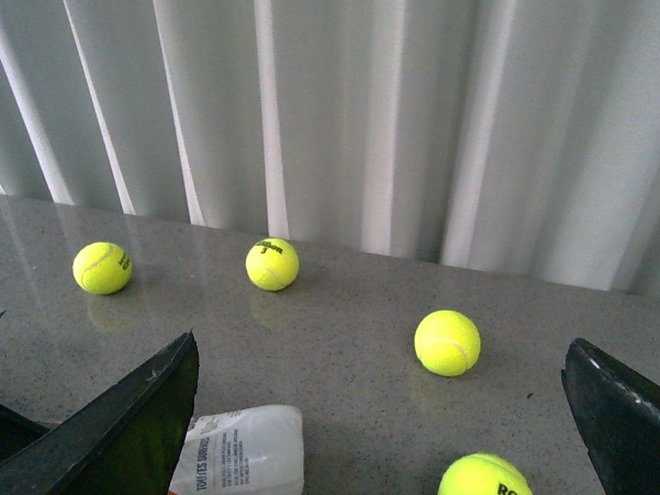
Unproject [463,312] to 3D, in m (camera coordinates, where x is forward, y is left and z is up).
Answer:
(0.555, -0.171, -0.083)

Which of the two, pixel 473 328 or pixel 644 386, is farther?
pixel 473 328

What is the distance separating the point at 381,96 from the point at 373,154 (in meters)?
0.082

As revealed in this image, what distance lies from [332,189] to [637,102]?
15.98 inches

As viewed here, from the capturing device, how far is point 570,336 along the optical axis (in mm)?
519

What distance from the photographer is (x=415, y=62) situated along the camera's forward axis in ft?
1.721

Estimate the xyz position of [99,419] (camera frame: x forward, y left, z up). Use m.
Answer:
(0.072, 0.038, -0.028)

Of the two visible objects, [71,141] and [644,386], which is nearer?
[644,386]

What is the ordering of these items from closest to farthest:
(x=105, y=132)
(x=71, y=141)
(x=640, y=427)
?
(x=640, y=427) < (x=105, y=132) < (x=71, y=141)

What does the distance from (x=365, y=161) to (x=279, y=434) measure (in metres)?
0.415

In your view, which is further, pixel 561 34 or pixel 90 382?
pixel 561 34

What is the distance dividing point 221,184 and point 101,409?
66.4 cm

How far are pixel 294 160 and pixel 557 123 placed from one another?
353 millimetres

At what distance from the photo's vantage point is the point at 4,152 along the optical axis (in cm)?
79.1

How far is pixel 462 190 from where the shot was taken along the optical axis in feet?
1.961

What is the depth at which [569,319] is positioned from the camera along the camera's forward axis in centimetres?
54.6

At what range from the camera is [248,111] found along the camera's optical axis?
25.53 inches

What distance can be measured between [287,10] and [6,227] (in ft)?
1.910

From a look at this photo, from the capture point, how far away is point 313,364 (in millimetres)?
474

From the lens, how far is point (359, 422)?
0.409m

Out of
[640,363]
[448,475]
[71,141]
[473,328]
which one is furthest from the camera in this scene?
[71,141]

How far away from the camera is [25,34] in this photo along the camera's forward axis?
63.7cm

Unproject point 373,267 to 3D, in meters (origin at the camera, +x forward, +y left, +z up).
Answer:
(0.644, -0.065, -0.029)
